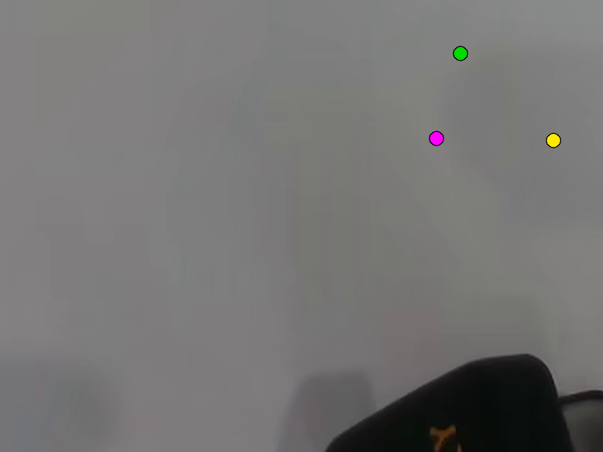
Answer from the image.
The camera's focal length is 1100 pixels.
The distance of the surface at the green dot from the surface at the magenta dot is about 37 mm.
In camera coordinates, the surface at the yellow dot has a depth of 393 mm.
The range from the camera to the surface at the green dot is 405 mm.
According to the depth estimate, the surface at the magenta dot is 392 mm from the camera.
